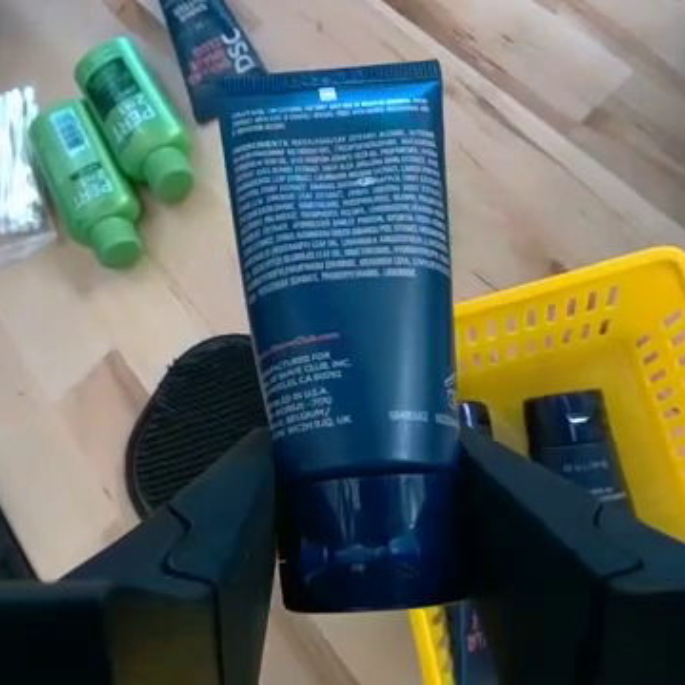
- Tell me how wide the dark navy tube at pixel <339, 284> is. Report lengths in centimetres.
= 3.1
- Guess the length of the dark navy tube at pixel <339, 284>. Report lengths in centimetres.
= 8.1
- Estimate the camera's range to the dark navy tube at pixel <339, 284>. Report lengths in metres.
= 0.094
